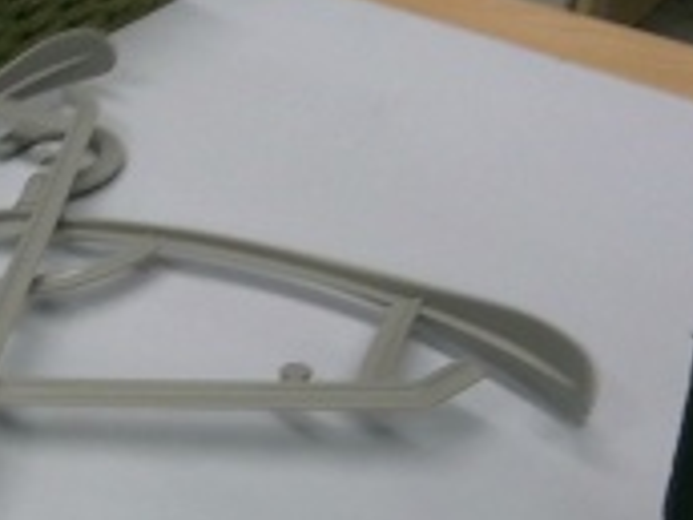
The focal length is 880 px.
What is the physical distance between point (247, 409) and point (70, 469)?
0.200 ft

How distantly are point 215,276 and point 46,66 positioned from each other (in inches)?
6.42

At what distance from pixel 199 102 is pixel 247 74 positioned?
3.6 centimetres

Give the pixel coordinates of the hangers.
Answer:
[143,260]

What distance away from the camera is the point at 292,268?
1.113 ft

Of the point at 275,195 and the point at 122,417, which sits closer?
the point at 122,417

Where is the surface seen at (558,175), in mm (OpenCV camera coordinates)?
(89, -36, 407)

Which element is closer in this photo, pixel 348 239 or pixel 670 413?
pixel 670 413

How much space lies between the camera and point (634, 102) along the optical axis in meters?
0.455

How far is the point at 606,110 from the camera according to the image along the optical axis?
1.476ft

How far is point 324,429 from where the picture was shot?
0.291 m

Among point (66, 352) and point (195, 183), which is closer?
point (66, 352)

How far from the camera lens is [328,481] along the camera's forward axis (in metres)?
0.276

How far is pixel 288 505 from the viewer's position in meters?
0.267

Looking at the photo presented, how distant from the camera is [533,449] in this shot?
292mm

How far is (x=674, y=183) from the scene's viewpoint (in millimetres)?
407

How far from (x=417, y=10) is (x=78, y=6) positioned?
0.684 ft

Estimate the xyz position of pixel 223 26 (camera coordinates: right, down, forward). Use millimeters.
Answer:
(-72, -134, 507)
